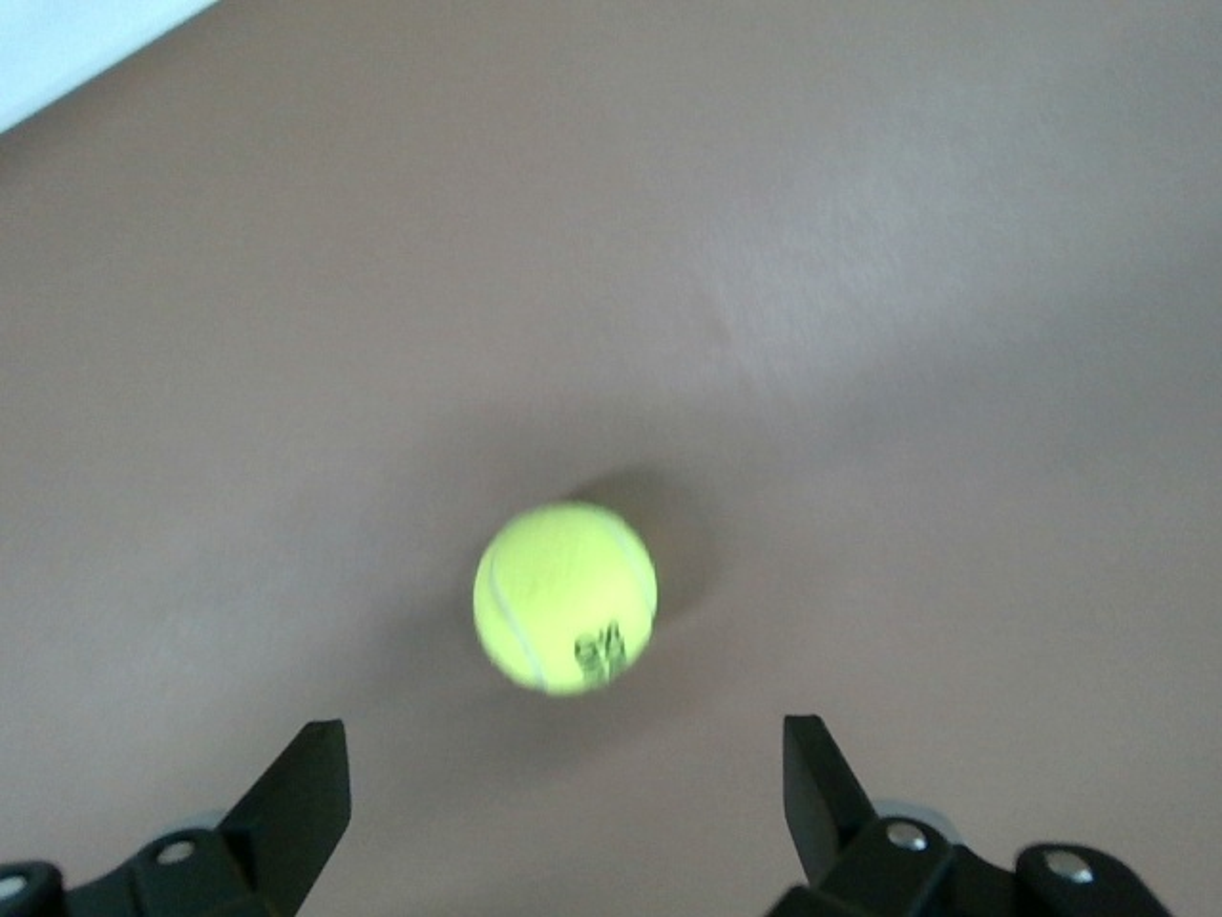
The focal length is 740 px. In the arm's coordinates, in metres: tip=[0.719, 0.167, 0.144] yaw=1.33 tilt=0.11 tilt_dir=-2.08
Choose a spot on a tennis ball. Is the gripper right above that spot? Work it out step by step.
Tennis ball: at (566, 583)
Going straight down, the gripper lands at: (609, 616)
Gap right in the image ≈ -0.014 m
Gap up in the image ≈ 0.011 m
Image right, in the arm's axes = (cos(yaw), sin(yaw)) = (cos(1.33), sin(1.33)) = (0.238, 0.971)
Image up, in the arm's axes = (-sin(yaw), cos(yaw)) = (-0.971, 0.238)
Move = gap right × image right + gap up × image up = -0.014 × (0.238, 0.971) + 0.011 × (-0.971, 0.238) = (-0.014, -0.011) m
Goal = tip + move = (0.719, 0.167) + (-0.014, -0.011) = (0.705, 0.156) m
Distance to move = √((-0.014)² + (-0.011)²) = 0.018 m
Lined up (within 0.02 m)? 0.018 < 0.02, so yes
